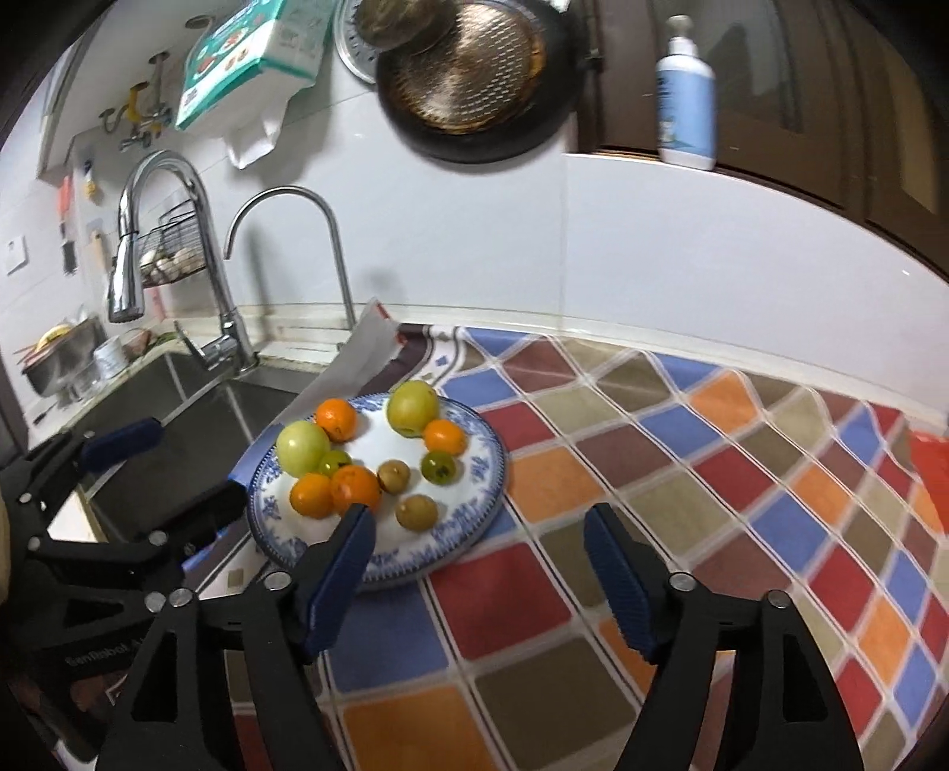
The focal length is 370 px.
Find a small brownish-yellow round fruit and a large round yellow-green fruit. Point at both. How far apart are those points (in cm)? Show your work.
Small brownish-yellow round fruit: pixel (416, 512), depth ≈ 23.8 cm
Large round yellow-green fruit: pixel (413, 402), depth ≈ 30.9 cm
Gap across the image ≈ 7.6 cm
Depth gap = 30.9 - 23.8 = 7.1 cm
Total distance = sqrt(gap across the image^2 + depth gap^2) = sqrt(7.6^2 + 7.1^2) = 10.4 cm
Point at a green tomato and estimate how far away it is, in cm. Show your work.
Position in the image: (436, 467)
Edge pixels: (422, 460), (455, 474)
Size in the image = sqrt((455 - 422)^2 + (474 - 460)^2) = 36 px
True size ≈ 2.8 cm
Distance from the camera = focal length * true size / size in the image = 370 * 2.8 / 36 = 28.8 cm
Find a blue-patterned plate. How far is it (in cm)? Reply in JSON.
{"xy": [403, 555], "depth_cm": 22.1}
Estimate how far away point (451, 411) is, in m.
0.349
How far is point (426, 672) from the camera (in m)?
0.164
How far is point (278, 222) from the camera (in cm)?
45.7
